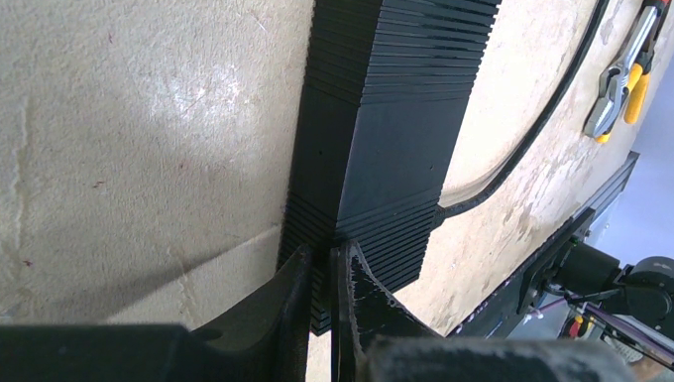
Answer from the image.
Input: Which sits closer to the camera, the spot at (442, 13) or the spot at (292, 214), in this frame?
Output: The spot at (442, 13).
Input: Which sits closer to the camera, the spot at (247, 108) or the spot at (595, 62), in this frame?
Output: The spot at (247, 108).
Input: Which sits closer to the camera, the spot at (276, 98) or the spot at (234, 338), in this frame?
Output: The spot at (234, 338).
